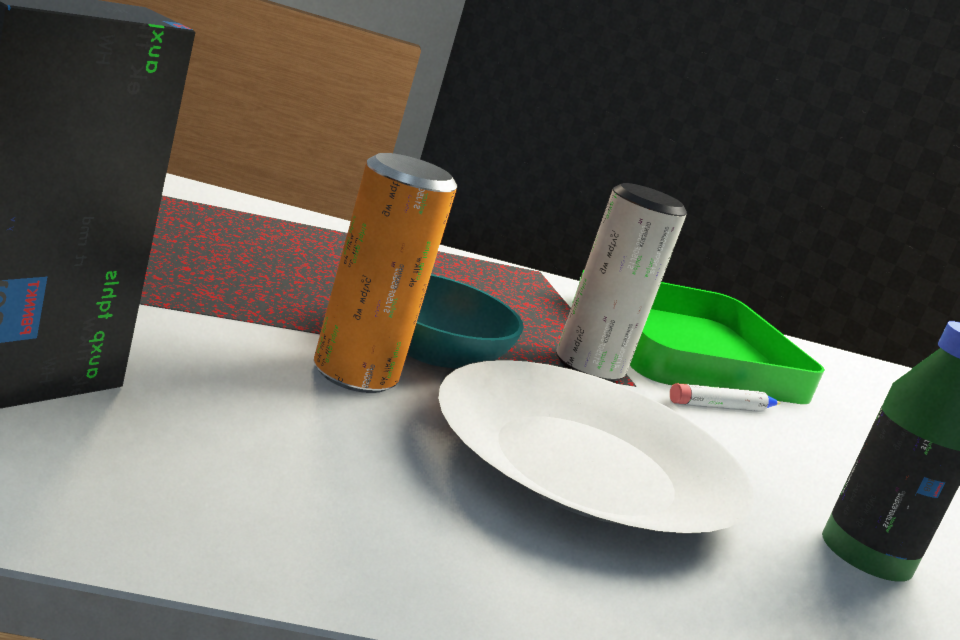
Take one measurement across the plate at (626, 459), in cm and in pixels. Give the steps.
Real size ~ 18.6 cm
Endpoints: (440, 390), (751, 506)
Size in pixels = sqrt((751 - 440)**2 + (506 - 390)**2) = 332 px
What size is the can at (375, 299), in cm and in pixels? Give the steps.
Real size ~ 13.8 cm
Endpoints: (350, 389), (415, 159)
Size in pixels = sqrt((415 - 350)**2 + (389 - 159)**2) = 239 px
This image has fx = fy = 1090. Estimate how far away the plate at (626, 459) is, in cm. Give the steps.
Depth = focal length * real size / size in pixels = 1090 * 18.6 / 332 = 61.1 cm
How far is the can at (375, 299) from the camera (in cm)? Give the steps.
Depth = focal length * real size / size in pixels = 1090 * 13.8 / 239 = 62.9 cm
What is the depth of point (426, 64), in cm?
388.5
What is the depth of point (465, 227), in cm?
390.3
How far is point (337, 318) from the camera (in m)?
0.63
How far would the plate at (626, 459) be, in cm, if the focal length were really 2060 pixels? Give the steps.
Depth = focal length * real size / size in pixels = 2060 * 18.6 / 332 = 115.4 cm
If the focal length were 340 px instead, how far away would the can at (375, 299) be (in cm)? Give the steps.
Depth = focal length * real size / size in pixels = 340 * 13.8 / 239 = 19.6 cm
